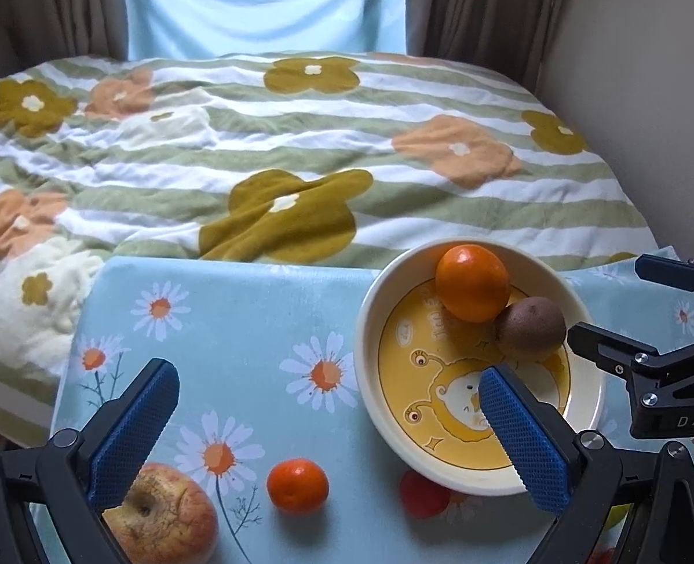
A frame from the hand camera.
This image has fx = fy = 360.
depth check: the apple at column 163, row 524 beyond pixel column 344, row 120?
No.
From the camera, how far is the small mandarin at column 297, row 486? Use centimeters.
Close to 17.6 cm.
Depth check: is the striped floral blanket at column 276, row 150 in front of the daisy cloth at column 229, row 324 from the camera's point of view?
No.
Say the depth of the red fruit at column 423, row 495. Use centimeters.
It's about 18.2 cm away.
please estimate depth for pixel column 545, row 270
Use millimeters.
I'd estimate 272 mm.
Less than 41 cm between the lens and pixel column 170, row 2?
No.
